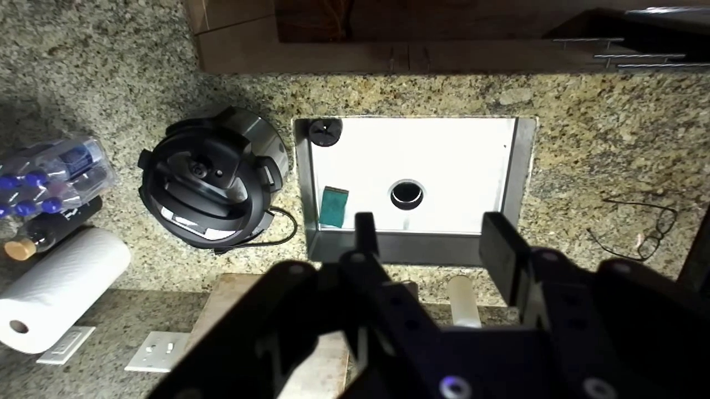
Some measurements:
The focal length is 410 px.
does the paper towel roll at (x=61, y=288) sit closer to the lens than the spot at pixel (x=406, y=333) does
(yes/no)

No

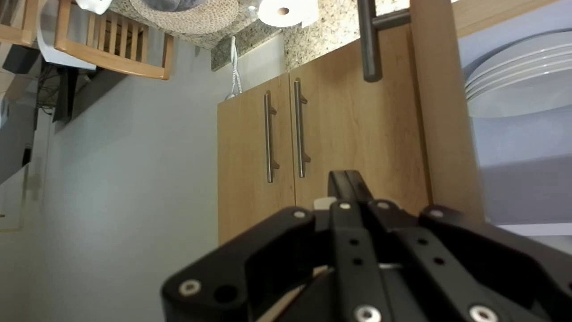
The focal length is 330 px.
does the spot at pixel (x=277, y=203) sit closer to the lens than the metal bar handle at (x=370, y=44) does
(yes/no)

No

